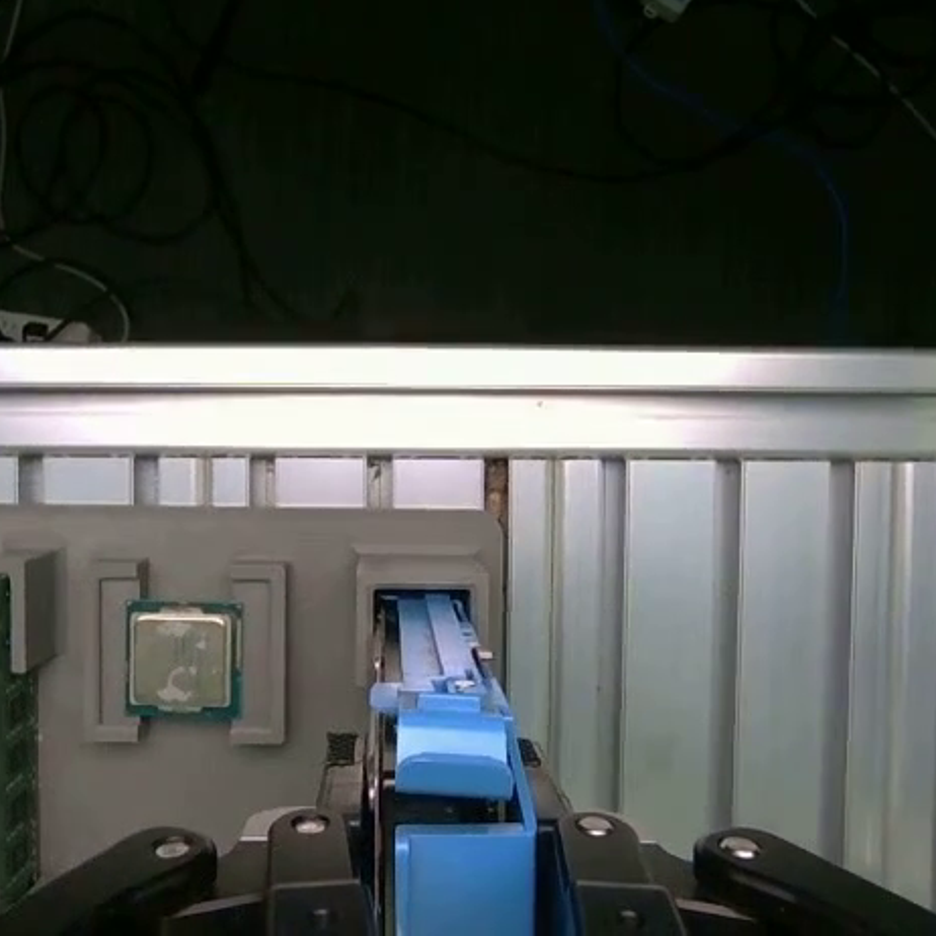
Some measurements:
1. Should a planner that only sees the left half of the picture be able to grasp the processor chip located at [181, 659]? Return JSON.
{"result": "yes"}
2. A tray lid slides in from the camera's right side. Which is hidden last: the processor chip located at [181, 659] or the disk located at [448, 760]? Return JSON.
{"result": "the processor chip"}
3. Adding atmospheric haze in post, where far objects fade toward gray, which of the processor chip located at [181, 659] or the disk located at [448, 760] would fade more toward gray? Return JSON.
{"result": "the processor chip"}
